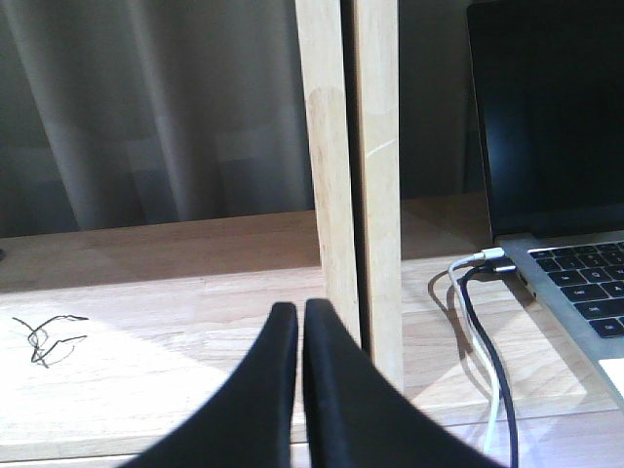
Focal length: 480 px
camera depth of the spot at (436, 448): 62 mm
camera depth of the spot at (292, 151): 630 mm
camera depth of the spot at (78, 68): 574 mm
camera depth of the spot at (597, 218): 442 mm
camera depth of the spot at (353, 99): 227 mm
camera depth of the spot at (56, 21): 550 mm
